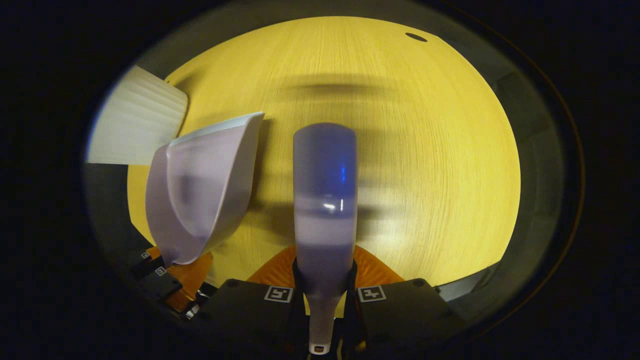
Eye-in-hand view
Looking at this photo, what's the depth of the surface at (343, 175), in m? The surface at (343, 175) sits about 0.082 m away.
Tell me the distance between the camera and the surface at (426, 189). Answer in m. I'd say 0.141 m.
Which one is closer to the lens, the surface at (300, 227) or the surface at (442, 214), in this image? Pretty sure it's the surface at (300, 227).
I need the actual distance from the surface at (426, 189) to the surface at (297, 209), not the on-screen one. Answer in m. They're about 0.133 m apart.
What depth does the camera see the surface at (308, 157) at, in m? I'd estimate 0.082 m.
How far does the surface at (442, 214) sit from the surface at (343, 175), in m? The distance is about 0.146 m.
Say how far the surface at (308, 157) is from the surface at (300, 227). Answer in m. Just about 0.045 m.
